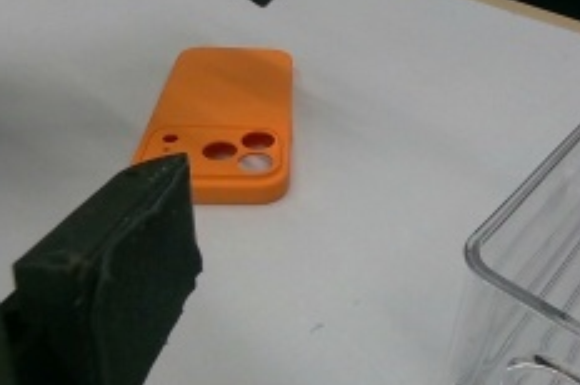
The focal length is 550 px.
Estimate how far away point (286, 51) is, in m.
0.399
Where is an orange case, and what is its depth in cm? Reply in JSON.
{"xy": [223, 108], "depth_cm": 30.0}
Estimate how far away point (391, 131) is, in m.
0.318
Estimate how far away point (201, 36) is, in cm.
40.9
